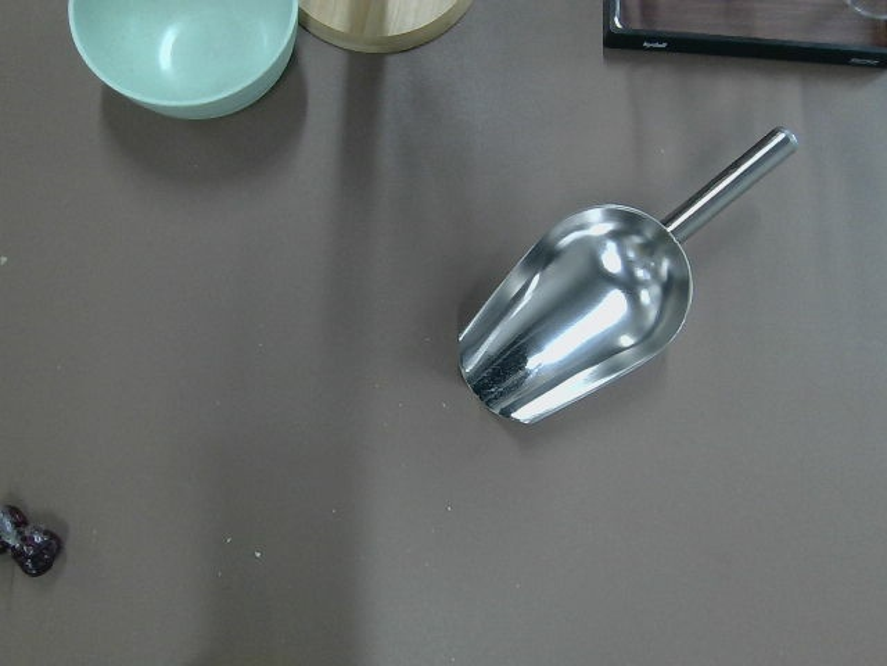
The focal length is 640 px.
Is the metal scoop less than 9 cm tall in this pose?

Yes.

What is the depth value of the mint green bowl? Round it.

42 cm.

